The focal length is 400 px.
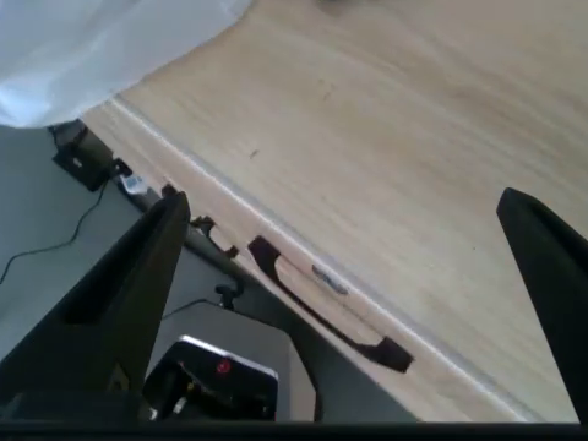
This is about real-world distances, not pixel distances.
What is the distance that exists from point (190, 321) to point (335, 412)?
43.1 cm

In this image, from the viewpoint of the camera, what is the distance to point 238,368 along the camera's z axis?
0.901 metres

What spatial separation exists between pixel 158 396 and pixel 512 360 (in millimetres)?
961

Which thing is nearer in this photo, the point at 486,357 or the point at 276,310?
the point at 486,357

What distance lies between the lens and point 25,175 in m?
1.334

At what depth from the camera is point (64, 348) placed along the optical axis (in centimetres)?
7.1

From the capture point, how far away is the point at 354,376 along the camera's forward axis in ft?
3.372

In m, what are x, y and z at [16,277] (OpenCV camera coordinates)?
(-0.811, 0.167, 1.209)

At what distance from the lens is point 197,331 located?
36.70 inches

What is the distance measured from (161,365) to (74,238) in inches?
21.35

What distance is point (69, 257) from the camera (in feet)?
3.987

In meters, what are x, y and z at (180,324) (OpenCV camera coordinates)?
(-0.262, 0.241, 0.945)

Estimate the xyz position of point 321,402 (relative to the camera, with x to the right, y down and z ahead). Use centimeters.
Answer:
(7.1, 46.5, 101.5)

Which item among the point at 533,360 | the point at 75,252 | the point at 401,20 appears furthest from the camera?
the point at 75,252

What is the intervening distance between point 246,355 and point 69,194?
2.672ft

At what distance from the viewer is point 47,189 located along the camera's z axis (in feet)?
4.294

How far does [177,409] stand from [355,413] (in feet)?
1.421

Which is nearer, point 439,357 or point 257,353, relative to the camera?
point 439,357

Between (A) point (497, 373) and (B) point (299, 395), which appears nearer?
(A) point (497, 373)

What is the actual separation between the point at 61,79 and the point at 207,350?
78.5 centimetres

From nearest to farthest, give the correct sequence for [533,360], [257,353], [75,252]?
[533,360] → [257,353] → [75,252]

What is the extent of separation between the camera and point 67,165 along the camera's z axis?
131.0cm

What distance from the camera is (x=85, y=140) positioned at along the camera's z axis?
134.3 cm
